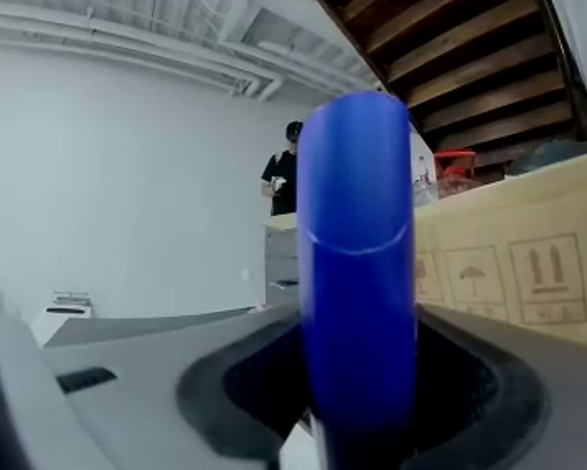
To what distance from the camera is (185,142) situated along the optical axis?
2.288 meters

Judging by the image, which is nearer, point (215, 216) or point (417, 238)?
point (417, 238)

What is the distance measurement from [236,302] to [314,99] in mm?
2507

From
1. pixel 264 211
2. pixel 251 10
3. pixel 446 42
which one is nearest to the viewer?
pixel 446 42

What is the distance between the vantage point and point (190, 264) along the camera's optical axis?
2316 mm

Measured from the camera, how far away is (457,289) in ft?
0.630

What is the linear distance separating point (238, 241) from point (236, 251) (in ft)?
0.312

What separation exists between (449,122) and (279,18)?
1.729m

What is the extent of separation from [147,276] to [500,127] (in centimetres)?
322.8

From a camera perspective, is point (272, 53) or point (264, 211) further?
point (264, 211)

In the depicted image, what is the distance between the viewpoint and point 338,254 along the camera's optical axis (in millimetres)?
70

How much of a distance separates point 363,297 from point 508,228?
0.503 ft

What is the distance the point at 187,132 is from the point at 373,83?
2088 millimetres

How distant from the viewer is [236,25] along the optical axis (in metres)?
1.575

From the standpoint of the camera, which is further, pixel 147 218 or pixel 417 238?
pixel 147 218

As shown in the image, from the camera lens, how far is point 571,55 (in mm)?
799

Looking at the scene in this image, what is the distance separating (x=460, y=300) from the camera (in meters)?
0.191

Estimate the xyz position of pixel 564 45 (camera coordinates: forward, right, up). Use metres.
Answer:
(0.770, 1.943, 1.335)

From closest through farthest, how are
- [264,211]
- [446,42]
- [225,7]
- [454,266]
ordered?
[454,266] → [446,42] → [225,7] → [264,211]

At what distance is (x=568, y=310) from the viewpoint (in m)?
0.110

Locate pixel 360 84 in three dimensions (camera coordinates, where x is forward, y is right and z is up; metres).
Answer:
(2.378, 0.687, 1.671)

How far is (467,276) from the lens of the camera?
180 millimetres

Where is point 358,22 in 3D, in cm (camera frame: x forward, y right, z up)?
(132.0, 38.4, 149.8)
